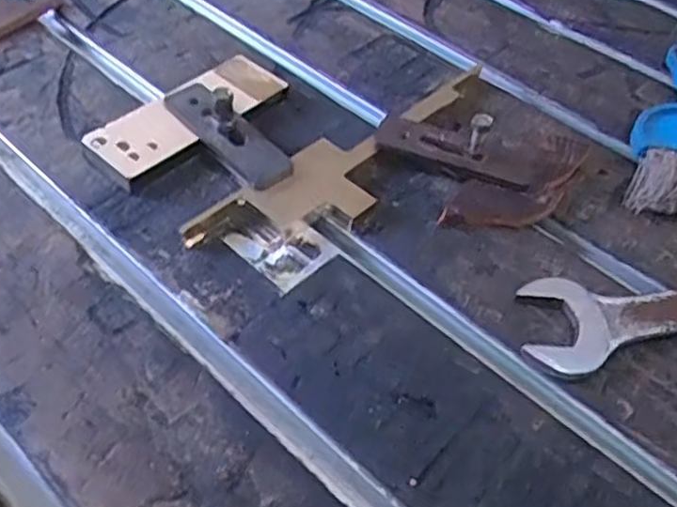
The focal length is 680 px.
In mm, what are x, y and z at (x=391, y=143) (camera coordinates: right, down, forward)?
(33, -68, 421)

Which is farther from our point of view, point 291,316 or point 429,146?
point 429,146

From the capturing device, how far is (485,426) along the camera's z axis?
31.4 cm

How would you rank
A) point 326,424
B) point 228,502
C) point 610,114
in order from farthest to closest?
point 610,114 → point 326,424 → point 228,502

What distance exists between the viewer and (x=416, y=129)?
42.7 cm

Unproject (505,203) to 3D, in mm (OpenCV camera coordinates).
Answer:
(99, -30, 406)

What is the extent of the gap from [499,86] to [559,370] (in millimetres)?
243

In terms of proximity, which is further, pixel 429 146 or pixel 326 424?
pixel 429 146

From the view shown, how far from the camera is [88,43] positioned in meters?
0.49

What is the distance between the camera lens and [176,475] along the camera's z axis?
0.951 feet

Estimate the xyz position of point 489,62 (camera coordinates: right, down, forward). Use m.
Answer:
(0.112, -0.142, 0.509)

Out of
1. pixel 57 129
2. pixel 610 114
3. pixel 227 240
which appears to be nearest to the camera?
pixel 227 240

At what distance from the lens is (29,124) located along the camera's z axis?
1.396 ft

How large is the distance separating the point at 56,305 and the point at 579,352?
0.26m

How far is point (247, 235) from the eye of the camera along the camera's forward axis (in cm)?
38.7

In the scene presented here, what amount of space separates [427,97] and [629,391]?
0.781 feet

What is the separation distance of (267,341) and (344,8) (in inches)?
12.65

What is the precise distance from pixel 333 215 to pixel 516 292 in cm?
11.1

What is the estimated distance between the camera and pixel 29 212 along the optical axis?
0.38 m

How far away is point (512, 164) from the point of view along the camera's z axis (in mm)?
425

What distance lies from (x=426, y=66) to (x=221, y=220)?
208 millimetres

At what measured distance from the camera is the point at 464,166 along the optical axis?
414mm

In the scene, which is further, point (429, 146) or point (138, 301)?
point (429, 146)
